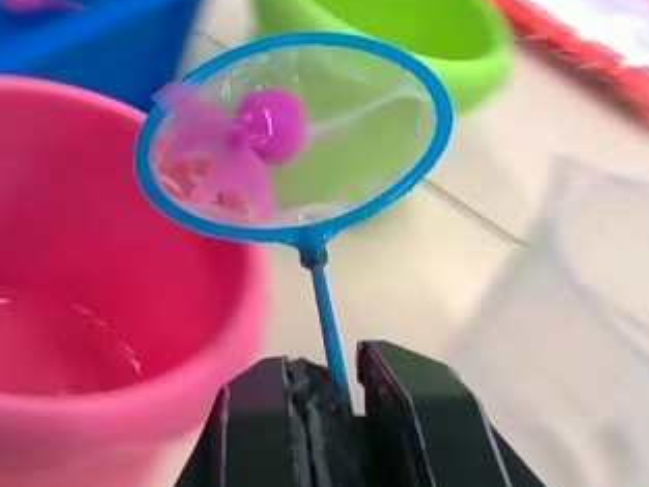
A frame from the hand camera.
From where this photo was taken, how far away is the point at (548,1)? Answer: ~23.0 inches
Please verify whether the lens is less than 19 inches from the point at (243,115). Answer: yes
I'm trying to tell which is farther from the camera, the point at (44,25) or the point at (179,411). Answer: the point at (44,25)
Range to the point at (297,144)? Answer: ~7.6 inches
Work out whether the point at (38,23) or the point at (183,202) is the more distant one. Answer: the point at (38,23)
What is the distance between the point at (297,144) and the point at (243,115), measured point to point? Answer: ~0.6 inches
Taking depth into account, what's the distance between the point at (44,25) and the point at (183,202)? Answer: ~9.6 inches
